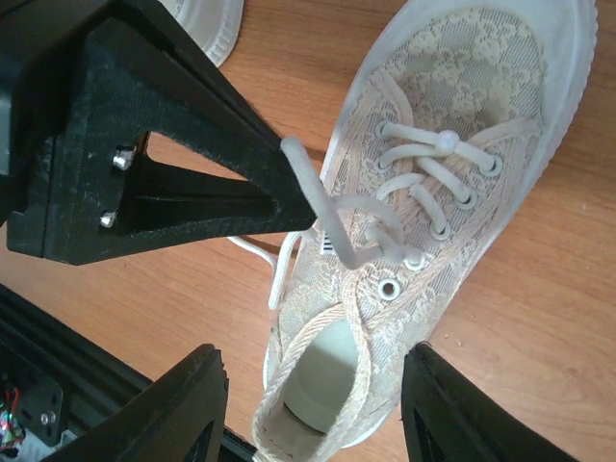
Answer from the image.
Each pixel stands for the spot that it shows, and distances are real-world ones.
1. Let me check the distance from point <131, 445> to point <13, 146>.
Approx. 5.2 cm
2. How far is point <131, 445> from me, looking through this camera?
Approx. 5.1 cm
3. What distance is point <106, 416> from the camera at?
Approx. 32.6 cm
4. How much further from the lens than point <581, 295> is point <68, 354>?
Approx. 15.7 cm
5. What distance separates point <505, 106> from the camera?
Approx. 15.1 cm
6. Estimate the distance that separates point <68, 354> and point <581, 295>.
Approx. 39.2 cm
7. How far away from the viewer does point <364, 297> sit?
Approx. 15.0 cm
